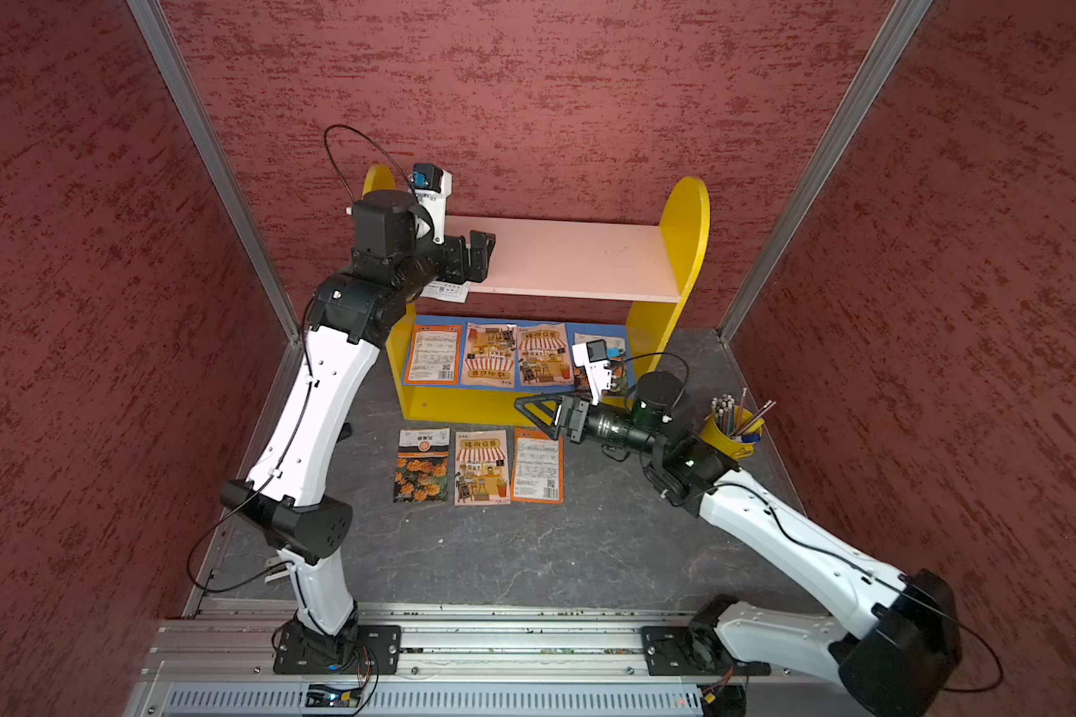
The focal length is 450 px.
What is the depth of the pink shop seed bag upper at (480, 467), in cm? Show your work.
Opposite edges: (453, 467), (508, 467)
True span ≈ 11.8 cm
Span in the image = 508 - 453 = 55 px
Depth = focal length × true span / span in the image = 450 × 11.8 / 55 = 96.5 cm
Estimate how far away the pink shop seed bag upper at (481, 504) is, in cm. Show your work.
Opposite edges: (453, 505), (509, 504)
True span ≈ 11.5 cm
Span in the image = √((509 - 453)² + (505 - 504)²) = 56 px
Depth = focal length × true span / span in the image = 450 × 11.5 / 56 = 92.4 cm
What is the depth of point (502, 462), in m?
0.977
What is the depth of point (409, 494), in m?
0.930
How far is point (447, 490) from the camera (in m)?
0.938
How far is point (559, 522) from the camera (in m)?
0.901
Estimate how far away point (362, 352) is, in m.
0.472
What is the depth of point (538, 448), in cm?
99.9
